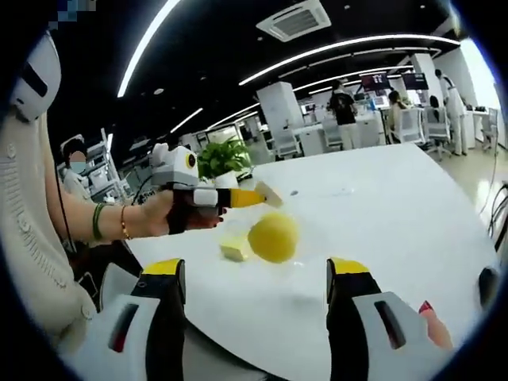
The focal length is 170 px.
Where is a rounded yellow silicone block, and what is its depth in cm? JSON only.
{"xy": [273, 236], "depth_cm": 21.6}
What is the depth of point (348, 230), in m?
0.372
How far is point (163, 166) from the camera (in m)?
0.233
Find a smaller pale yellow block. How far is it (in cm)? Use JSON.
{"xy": [234, 250], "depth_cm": 42.0}
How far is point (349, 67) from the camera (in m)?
4.344
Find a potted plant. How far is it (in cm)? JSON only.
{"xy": [222, 157], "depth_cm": 91.2}
